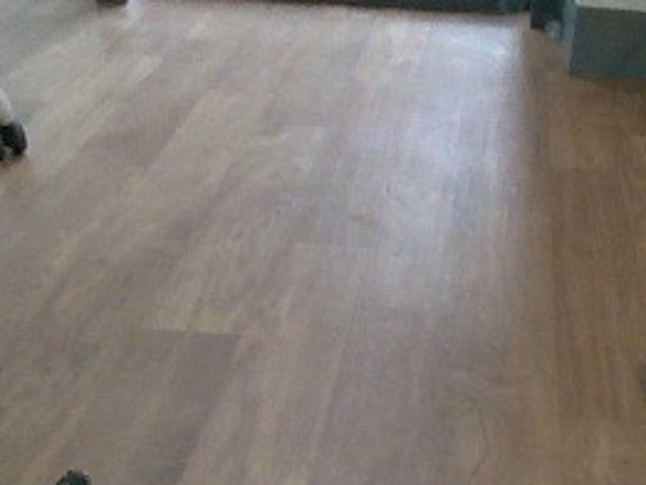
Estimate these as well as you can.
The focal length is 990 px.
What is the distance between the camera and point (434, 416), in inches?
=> 35.1
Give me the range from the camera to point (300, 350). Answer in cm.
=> 99.2
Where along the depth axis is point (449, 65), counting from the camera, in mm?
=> 1771
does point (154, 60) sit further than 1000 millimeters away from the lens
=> yes
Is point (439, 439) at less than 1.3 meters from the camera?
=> yes
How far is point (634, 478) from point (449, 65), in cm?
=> 109.4
